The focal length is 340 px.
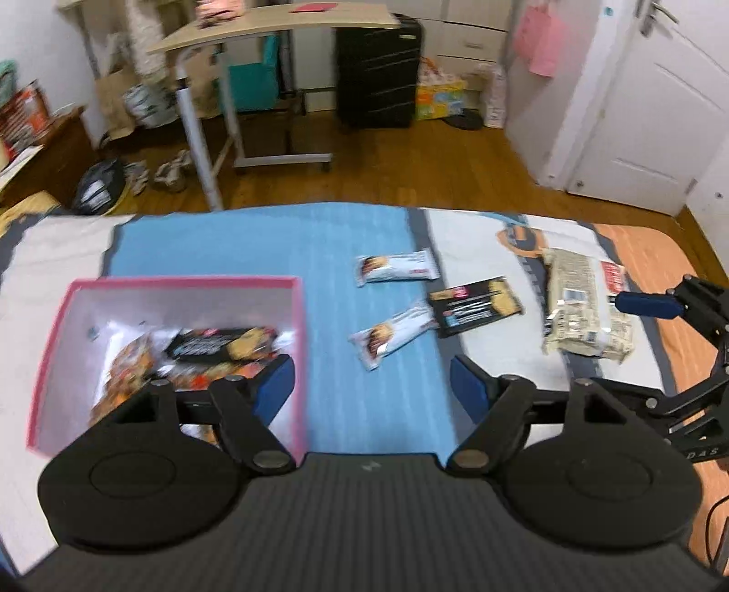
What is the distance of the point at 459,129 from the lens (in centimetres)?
153.6

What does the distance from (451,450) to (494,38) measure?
179.3 cm

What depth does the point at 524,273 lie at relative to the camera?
0.457 metres

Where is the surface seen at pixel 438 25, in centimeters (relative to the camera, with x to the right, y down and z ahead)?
(32.8, -120.9, 124.0)

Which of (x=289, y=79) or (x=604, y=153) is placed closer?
(x=604, y=153)

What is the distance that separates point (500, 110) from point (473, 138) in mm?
259

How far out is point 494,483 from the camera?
5.5 cm

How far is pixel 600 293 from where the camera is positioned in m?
0.388

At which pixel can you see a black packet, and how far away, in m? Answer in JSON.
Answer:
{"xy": [476, 304], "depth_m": 0.398}

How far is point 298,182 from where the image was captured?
1.232 m

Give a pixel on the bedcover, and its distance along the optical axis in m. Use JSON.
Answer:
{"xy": [283, 246], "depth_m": 0.467}

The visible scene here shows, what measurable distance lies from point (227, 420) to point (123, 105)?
1679 mm

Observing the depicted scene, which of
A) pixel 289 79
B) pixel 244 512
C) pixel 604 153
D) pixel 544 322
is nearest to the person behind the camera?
pixel 244 512

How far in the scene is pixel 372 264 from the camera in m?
0.427

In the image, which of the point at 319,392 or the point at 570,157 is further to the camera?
the point at 570,157

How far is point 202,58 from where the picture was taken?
39.15 inches

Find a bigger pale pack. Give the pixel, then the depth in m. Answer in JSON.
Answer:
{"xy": [586, 314], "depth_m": 0.372}

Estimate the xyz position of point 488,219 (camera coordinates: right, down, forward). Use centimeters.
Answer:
(19.2, -10.2, 52.1)

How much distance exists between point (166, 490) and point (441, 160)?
1477 mm

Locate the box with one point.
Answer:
[299, 355]

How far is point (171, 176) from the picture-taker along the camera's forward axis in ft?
3.846
